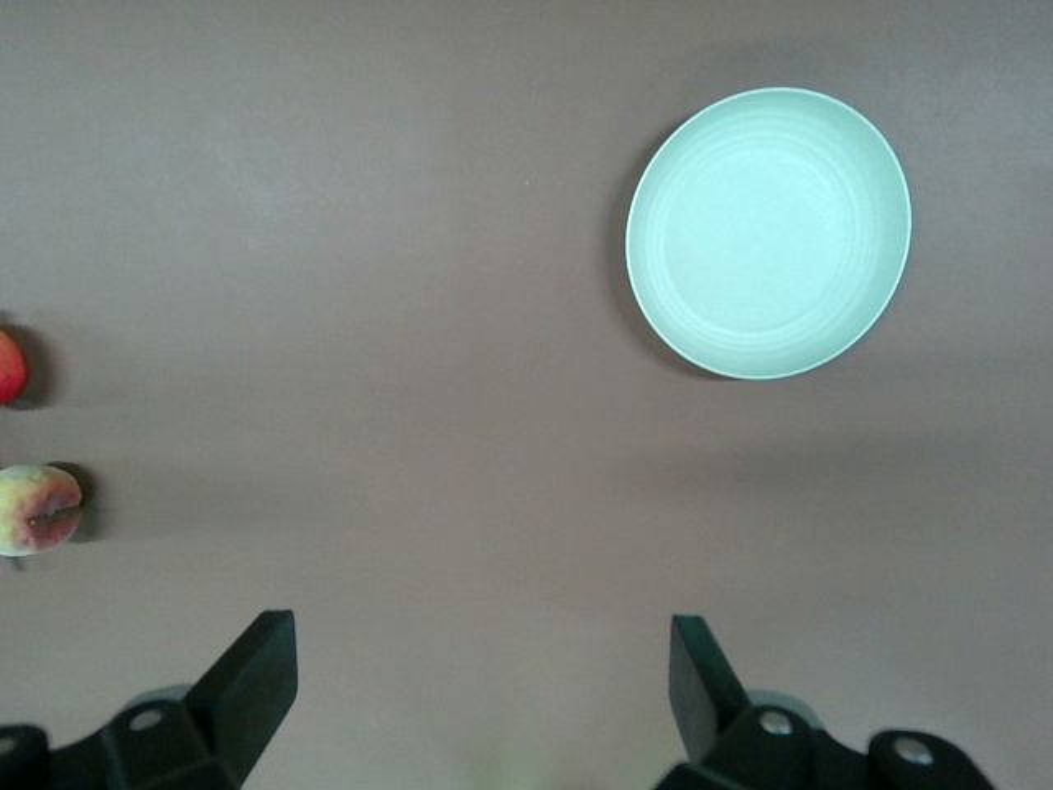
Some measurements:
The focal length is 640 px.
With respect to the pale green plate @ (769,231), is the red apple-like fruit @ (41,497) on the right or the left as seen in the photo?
left

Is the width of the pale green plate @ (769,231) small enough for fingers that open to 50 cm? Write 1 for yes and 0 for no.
1

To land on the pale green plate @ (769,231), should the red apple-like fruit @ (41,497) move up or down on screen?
up

